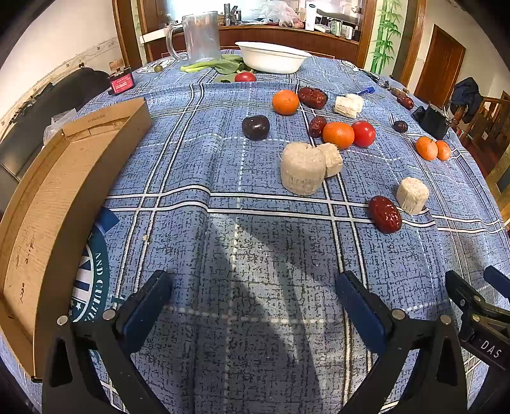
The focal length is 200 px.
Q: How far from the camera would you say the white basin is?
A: Roughly 259 millimeters.
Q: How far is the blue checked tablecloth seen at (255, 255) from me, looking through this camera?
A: Somewhere near 121 millimeters.
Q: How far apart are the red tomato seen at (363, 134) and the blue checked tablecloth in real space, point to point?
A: It's about 162 millimeters.
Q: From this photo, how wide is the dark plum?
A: Best guess: 28 millimeters.
